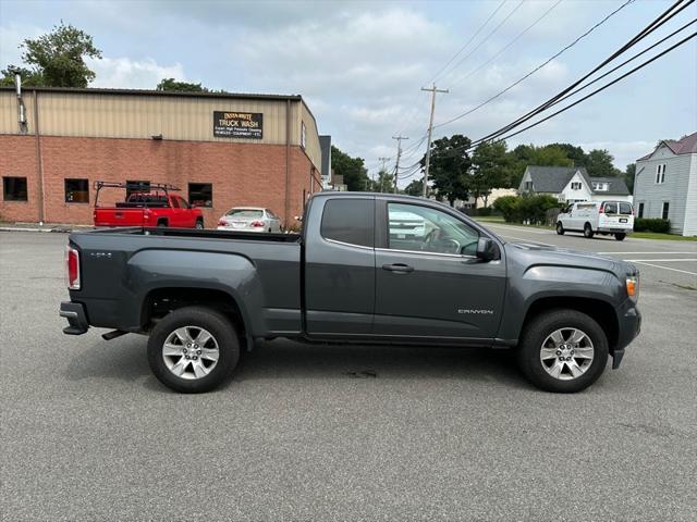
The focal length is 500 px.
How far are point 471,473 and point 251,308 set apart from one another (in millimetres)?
2262

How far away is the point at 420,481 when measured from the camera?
3.13m

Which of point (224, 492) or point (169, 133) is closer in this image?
point (224, 492)

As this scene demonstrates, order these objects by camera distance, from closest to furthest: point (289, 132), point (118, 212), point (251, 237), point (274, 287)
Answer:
point (274, 287) → point (251, 237) → point (118, 212) → point (289, 132)

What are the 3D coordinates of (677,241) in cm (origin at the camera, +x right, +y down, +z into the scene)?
(1961, -113, 2969)

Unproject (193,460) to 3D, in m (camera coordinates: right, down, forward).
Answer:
(-1.03, 1.33, 3.32)

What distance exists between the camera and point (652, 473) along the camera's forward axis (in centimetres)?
327

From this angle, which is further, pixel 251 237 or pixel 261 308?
pixel 251 237

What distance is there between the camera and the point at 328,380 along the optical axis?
16.0 feet

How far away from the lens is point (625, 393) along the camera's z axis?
471cm

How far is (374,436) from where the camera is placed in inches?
146

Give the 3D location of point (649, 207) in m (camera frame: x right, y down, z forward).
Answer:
(26.64, -4.77, 44.12)

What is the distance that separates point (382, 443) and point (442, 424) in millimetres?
590

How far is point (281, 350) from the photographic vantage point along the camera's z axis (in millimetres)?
5820

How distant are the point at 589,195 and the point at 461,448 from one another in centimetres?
8223

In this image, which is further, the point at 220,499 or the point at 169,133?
the point at 169,133

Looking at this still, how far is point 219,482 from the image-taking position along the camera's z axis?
121 inches

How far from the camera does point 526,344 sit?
461 centimetres

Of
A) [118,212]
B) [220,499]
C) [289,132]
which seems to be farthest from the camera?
[289,132]

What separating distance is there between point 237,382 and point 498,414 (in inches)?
94.0

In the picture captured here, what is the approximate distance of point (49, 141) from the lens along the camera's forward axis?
24578mm

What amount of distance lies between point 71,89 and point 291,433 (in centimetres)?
2647

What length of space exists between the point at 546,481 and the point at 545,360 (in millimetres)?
1644
